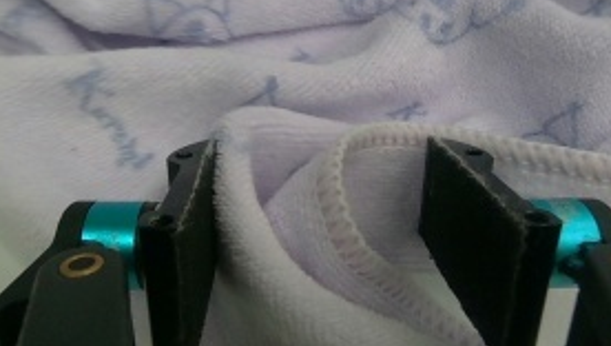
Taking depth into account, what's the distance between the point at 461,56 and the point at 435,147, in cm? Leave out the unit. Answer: 3.4
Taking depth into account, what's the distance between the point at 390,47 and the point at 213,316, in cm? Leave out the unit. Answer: 7.2
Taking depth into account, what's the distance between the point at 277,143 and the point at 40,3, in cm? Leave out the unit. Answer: 7.7
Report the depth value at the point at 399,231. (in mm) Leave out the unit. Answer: 107
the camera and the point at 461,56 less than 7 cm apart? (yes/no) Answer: no
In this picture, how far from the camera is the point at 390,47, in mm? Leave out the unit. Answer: 115
